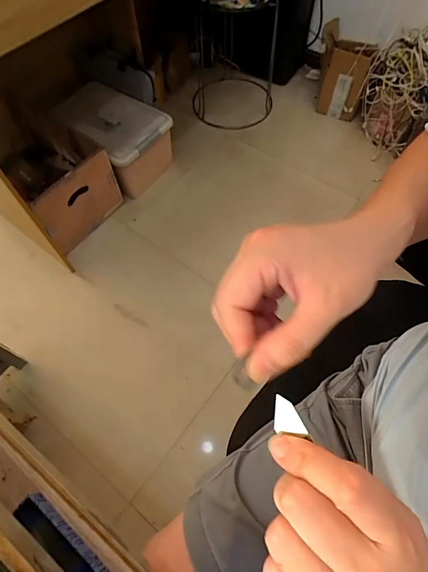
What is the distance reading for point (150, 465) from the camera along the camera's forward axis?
34.72 inches

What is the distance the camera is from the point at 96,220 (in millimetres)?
1177

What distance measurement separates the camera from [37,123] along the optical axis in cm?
124.0

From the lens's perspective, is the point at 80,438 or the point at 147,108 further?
the point at 147,108

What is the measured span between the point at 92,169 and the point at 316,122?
940mm

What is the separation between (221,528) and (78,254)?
959 mm

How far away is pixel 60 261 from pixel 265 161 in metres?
0.840

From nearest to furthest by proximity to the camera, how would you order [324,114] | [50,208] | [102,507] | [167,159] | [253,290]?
[253,290] → [102,507] → [50,208] → [167,159] → [324,114]

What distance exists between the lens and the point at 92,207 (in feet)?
3.739

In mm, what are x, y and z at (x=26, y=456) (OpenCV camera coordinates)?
(-188, 171, 348)

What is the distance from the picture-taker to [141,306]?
3.528ft

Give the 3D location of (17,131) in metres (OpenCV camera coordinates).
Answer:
(-0.717, -0.562, 1.263)

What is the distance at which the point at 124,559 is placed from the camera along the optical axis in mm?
307

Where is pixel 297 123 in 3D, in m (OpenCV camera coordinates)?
(0.344, -0.667, 1.428)

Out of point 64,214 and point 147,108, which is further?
point 147,108

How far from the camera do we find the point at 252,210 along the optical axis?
1.300 metres

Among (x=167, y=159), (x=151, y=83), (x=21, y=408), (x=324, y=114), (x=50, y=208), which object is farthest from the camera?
(x=324, y=114)

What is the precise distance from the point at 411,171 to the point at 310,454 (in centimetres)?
23.9

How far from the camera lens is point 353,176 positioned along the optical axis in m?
1.277

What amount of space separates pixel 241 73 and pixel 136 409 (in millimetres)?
1500

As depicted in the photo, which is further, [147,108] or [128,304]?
[147,108]

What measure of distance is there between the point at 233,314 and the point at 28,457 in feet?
0.957

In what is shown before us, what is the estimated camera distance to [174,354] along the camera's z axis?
1020mm
